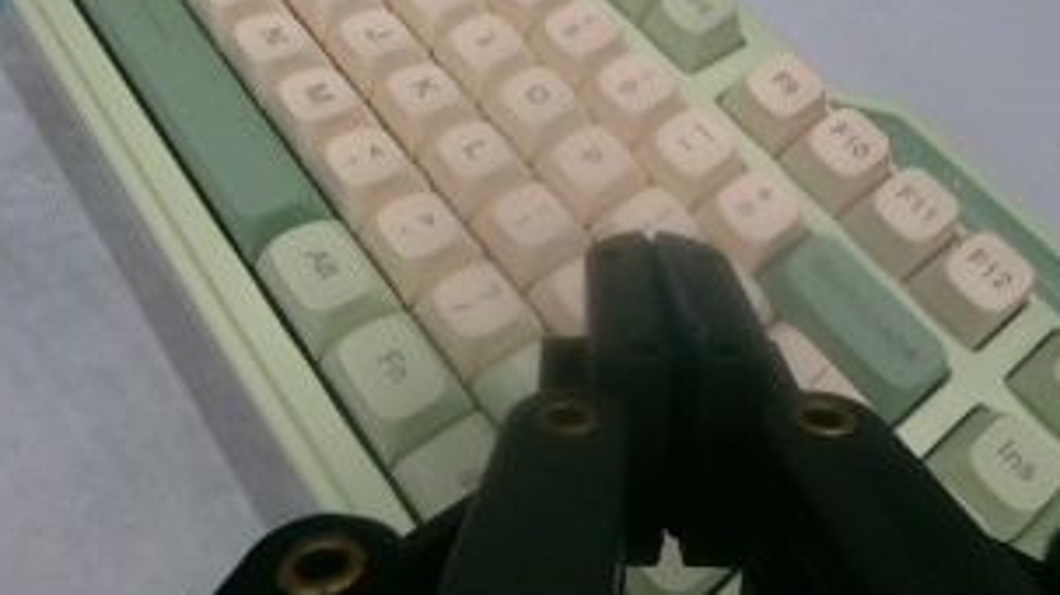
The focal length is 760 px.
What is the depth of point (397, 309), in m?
0.136
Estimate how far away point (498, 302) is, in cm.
13.5
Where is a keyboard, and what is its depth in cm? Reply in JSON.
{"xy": [414, 75], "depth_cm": 15.9}
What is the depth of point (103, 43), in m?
0.163
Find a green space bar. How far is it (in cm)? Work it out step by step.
Pixel: (239, 162)
Endpoints: (127, 75), (197, 27)
Size in the image = sqrt((197 - 127)^2 + (75 - 27)^2) = 85 px
True size ≈ 1.7 cm
Depth = focal length * true size / size in the image = 760 * 1.7 / 85 = 15.2 cm
